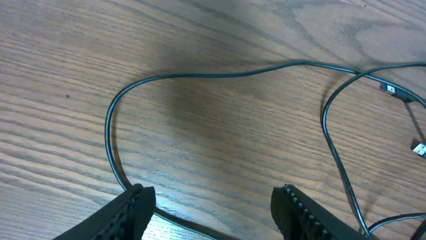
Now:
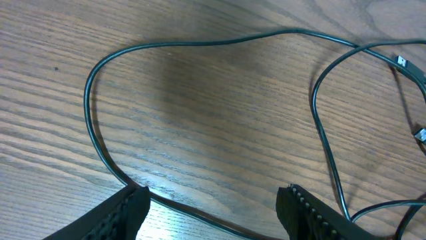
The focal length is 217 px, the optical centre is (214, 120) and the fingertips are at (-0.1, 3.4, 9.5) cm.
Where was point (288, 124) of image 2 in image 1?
[284, 145]
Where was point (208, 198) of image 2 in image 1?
[208, 217]
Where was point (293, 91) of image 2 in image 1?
[289, 113]
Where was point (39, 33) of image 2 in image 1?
[53, 64]
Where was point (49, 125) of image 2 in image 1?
[59, 149]
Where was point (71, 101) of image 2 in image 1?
[80, 126]
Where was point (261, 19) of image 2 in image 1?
[257, 47]
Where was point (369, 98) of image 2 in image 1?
[361, 118]
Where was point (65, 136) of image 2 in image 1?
[74, 159]
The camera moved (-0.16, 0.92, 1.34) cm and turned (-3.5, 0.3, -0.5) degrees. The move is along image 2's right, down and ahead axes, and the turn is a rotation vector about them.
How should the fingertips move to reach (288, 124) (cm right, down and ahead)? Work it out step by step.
Same point in image 1: (284, 145)
Lens distortion: small
Without the rotation = (284, 145) rotated by (3.5, -0.3, 0.5) degrees = (282, 132)
Parallax in y = 132 - 124 = 8 px, too small to triangulate
Estimated depth ≈ 22.5 cm
Right of the camera = (x - centre x) · depth / focal length = (288 - 214) · 22.5 / 217 = 7.7 cm
Down from the camera = (y - centre y) · depth / focal length = (124 - 120) · 22.5 / 217 = 0.4 cm
From the fingertips = (right, down, depth) - fingertips = (7.7, 0.4, 22.5) - (-0.1, 3.4, 9.5) = (7.8, -3.0, 13.0) cm
Between the fingers? no
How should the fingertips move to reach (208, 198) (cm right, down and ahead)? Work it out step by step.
Same point in image 1: (208, 217)
Lens distortion: small
Without the rotation = (208, 217) rotated by (3.5, -0.3, 0.5) degrees = (206, 201)
Parallax in y = 201 - 198 = 3 px, too small to triangulate
Estimated depth ≈ 21.2 cm
Right of the camera = (x - centre x) · depth / focal length = (208 - 214) · 21.2 / 217 = -0.6 cm
Down from the camera = (y - centre y) · depth / focal length = (198 - 120) · 21.2 / 217 = 7.6 cm
From the fingertips = (right, down, depth) - fingertips = (-0.6, 7.6, 21.2) - (-0.1, 3.4, 9.5) = (-0.5, 4.2, 11.7) cm
Between the fingers? no
